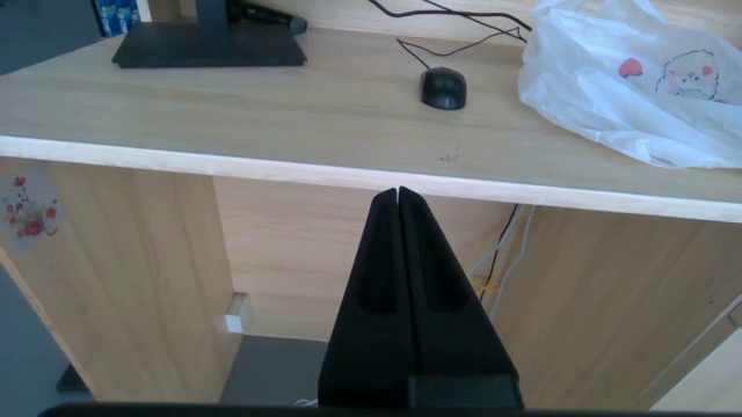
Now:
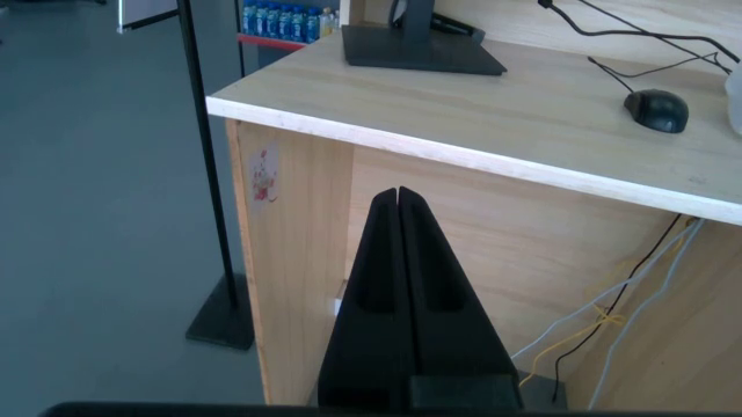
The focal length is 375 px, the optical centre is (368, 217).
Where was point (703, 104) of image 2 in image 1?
[497, 78]
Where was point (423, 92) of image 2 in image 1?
[194, 93]
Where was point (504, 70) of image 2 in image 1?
[305, 59]
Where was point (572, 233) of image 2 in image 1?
[440, 211]
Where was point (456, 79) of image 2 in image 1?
[245, 75]
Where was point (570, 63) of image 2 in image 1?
[389, 46]
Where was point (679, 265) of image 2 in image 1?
[533, 228]
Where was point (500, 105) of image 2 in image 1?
[276, 99]
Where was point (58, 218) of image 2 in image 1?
out of view
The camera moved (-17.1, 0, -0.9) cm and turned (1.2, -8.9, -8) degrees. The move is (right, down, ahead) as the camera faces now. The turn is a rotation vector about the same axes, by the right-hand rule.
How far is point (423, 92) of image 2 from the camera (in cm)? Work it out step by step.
Same point in image 1: (194, 93)
Lens distortion: small
Corrected for the turn = (194, 93) rotated by (-1.2, 8.9, 8) degrees = (278, 90)
Disparity in x = 278 − 423 = -145 px
Pixels from centre = 278 − 368 = -90 px
Depth = (focal length × move right − pixels from centre × move ahead) / disparity = (375 × (-17.1) − (-90) × (-0.9)) / (-145) = (-6412.5 − 81) / (-145) = -6493.5 / (-145) = 44.8 cm
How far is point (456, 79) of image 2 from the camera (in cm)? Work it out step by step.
Same point in image 1: (245, 75)
Lens distortion: small
Corrected for the turn = (245, 75) rotated by (-1.2, 8.9, 8) degrees = (327, 77)
Disparity in x = 327 − 456 = -129 px
Pixels from centre = 327 − 368 = -41 px
Depth = (focal length × move right − pixels from centre × move ahead) / disparity = (375 × (-17.1) − (-41) × (-0.9)) / (-129) = (-6412.5 − 36.9) / (-129) = -6449.4 / (-129) = 50.0 cm
